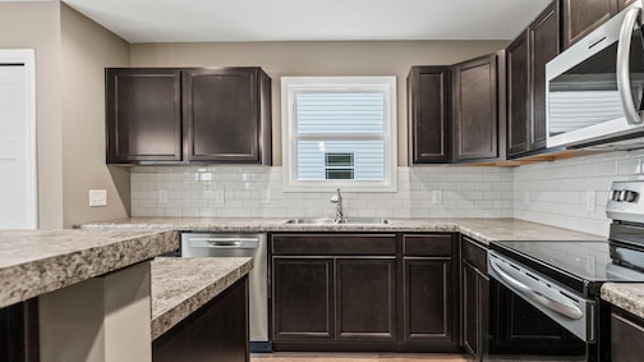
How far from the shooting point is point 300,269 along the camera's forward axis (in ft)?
9.47

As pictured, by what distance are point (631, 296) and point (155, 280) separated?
1.21 meters

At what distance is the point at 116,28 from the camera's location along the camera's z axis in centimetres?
341

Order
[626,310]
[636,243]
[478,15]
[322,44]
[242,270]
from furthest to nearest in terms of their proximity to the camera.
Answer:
[322,44] → [478,15] → [636,243] → [242,270] → [626,310]

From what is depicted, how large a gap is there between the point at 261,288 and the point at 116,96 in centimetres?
190

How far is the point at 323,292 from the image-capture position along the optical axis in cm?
286

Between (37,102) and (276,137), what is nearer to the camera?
(37,102)

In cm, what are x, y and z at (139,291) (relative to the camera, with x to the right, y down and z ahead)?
(-30, 18, 69)

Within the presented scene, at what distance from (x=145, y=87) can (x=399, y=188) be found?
2202 millimetres

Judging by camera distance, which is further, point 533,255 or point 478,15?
point 478,15

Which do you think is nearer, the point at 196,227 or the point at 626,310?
the point at 626,310

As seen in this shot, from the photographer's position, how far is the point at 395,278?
280cm

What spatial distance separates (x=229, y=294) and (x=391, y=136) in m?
2.51

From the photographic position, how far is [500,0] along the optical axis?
2.70m

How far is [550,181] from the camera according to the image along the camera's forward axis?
270 cm

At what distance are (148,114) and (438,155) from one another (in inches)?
90.2

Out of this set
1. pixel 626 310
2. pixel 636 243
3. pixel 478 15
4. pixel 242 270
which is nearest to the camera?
pixel 626 310

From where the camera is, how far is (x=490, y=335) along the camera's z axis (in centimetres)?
184

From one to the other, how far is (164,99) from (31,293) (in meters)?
3.12

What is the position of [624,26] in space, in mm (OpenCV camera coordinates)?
(989, -506, 1262)

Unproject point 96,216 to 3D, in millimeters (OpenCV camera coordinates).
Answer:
(-1709, 278, 3256)

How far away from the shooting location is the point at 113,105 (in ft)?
11.1

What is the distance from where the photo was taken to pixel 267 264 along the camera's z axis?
9.55ft
